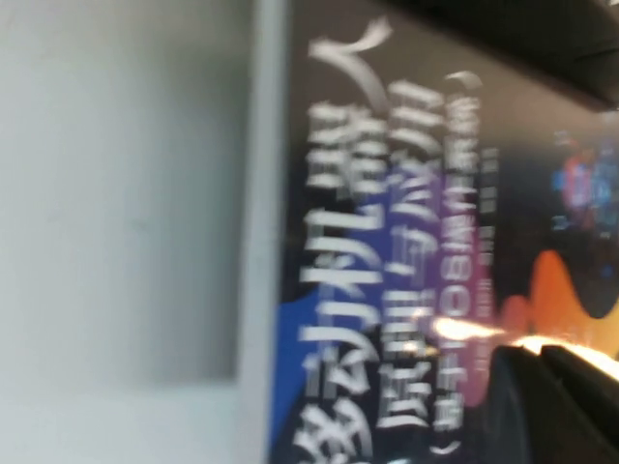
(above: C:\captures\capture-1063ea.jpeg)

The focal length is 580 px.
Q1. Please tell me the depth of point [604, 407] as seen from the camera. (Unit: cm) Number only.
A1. 8.8

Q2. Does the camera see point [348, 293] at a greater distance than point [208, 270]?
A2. No

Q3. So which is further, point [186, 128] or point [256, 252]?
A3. point [186, 128]

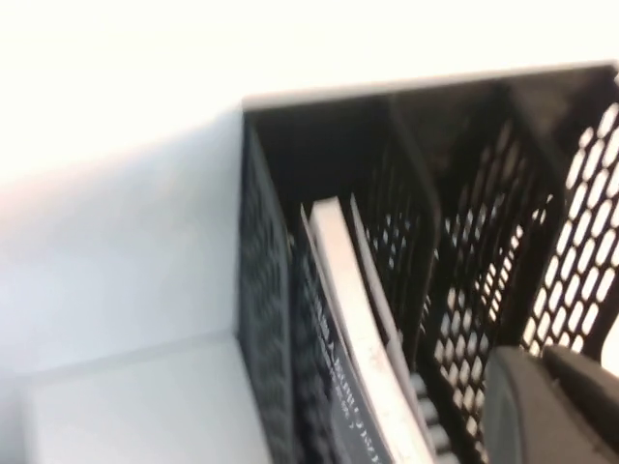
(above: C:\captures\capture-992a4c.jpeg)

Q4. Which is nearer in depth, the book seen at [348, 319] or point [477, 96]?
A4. book seen at [348, 319]

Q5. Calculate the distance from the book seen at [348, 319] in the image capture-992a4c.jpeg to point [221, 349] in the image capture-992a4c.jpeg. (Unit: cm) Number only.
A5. 29.8

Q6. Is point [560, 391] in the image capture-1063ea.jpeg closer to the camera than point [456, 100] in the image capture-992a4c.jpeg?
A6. Yes

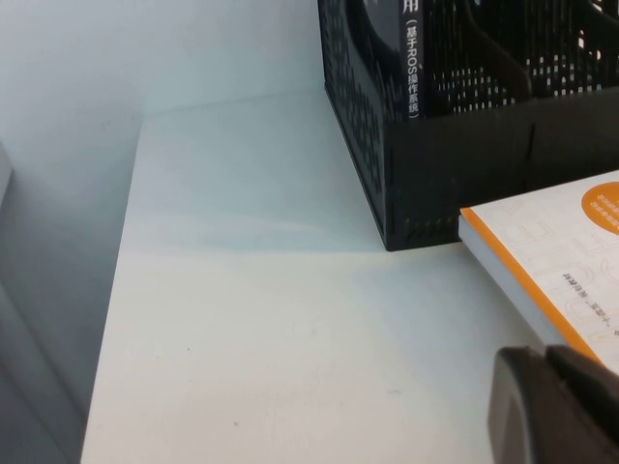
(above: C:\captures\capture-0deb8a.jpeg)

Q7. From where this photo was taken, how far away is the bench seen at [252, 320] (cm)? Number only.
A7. 34.4

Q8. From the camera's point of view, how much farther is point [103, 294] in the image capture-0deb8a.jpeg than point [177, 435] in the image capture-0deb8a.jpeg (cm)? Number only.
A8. 40.1

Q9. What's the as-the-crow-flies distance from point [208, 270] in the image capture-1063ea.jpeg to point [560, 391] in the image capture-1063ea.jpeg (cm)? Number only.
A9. 17.2

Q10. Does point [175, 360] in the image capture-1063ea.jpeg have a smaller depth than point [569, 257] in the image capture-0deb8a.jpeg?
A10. Yes

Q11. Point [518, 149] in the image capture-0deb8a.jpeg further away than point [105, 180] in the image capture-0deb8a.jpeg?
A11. No

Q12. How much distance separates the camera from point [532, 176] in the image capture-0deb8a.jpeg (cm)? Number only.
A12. 35.2

